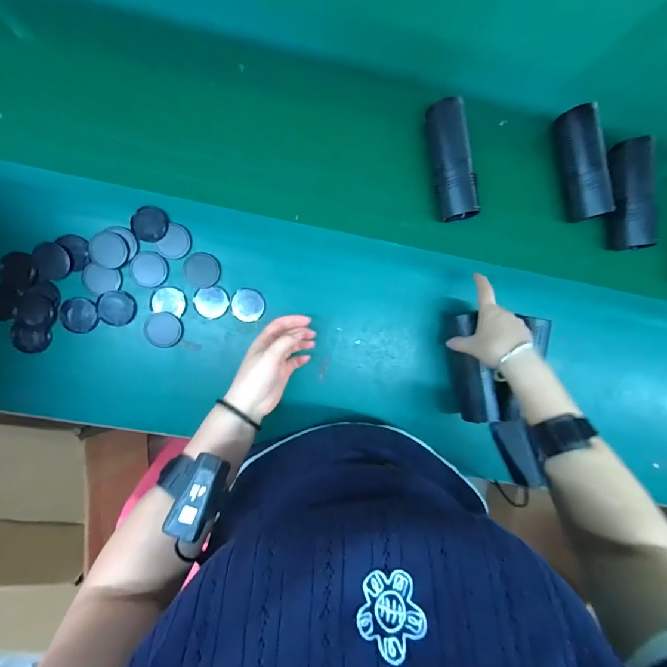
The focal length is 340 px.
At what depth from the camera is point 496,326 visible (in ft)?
1.395

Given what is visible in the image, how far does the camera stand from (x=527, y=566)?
19.1cm

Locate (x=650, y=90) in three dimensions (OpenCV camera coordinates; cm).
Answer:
(109.7, -84.1, 117.2)

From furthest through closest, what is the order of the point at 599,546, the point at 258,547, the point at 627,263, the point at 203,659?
the point at 627,263, the point at 599,546, the point at 258,547, the point at 203,659

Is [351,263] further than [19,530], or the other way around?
[19,530]

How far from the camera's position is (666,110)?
111.9cm

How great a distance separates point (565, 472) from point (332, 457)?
0.238m

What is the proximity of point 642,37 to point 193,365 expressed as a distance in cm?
181.8

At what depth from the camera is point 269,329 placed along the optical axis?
0.429 m

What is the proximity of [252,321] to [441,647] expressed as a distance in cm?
42.2

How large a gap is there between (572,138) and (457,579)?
61.8 cm

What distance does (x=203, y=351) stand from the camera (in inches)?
19.90

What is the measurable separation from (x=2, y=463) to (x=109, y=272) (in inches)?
34.81

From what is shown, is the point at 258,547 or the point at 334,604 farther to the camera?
the point at 258,547

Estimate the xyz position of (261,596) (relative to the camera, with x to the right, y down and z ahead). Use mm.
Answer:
(-37, 136, 174)

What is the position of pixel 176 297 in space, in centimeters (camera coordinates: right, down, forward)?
(-23.0, -5.3, 49.5)

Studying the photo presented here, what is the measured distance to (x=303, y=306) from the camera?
0.526m

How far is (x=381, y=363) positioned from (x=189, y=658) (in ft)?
1.346

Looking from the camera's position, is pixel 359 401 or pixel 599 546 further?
pixel 359 401

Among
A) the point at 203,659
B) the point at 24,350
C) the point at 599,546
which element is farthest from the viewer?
the point at 24,350

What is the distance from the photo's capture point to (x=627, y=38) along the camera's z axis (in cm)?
122.8

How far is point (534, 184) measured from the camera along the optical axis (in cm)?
55.4

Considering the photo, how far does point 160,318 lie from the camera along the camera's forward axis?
49.8 centimetres
